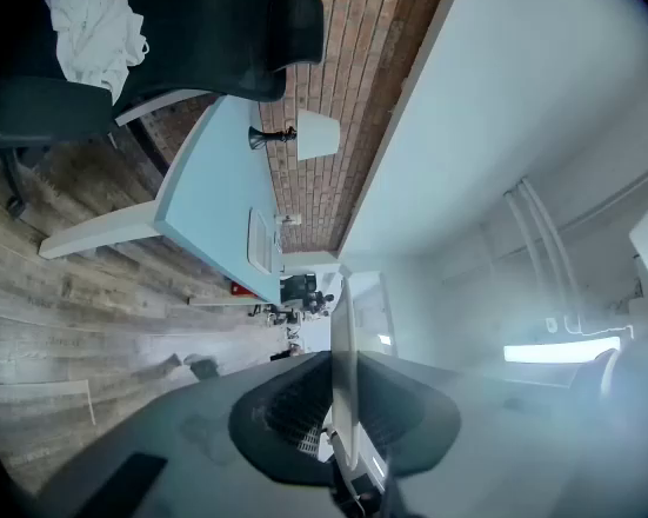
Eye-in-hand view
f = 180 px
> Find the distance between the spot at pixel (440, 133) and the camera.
74.2 cm
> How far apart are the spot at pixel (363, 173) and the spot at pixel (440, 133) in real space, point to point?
58.9 cm
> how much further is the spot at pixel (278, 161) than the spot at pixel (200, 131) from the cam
77.2 cm
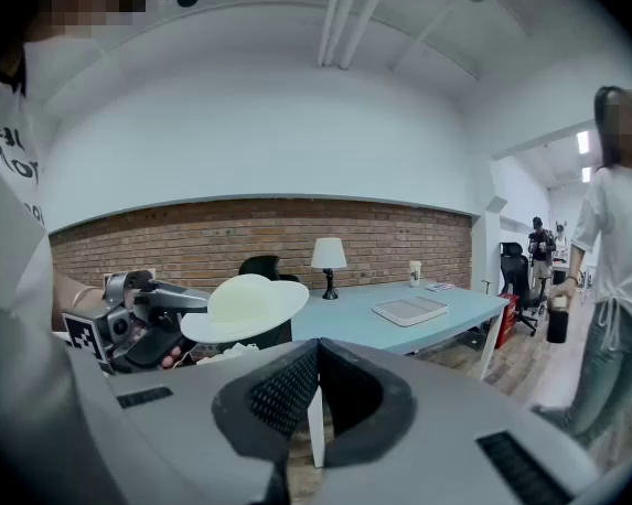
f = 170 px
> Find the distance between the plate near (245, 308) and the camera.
15.9 cm
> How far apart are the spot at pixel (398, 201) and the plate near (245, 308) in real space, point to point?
139.8 cm
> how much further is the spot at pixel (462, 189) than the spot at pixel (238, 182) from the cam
39.5 cm
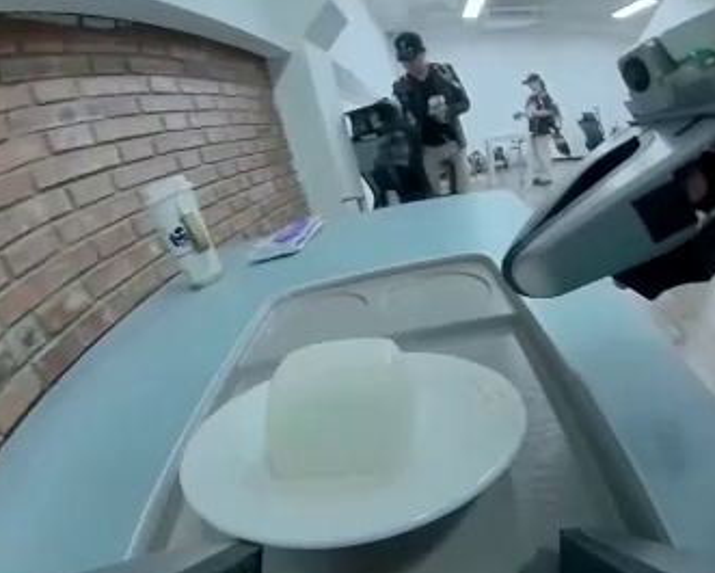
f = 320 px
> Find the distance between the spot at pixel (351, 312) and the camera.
27.7 cm
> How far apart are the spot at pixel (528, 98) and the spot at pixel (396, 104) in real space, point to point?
330.9 cm
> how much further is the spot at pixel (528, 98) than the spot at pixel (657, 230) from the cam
389.6 cm
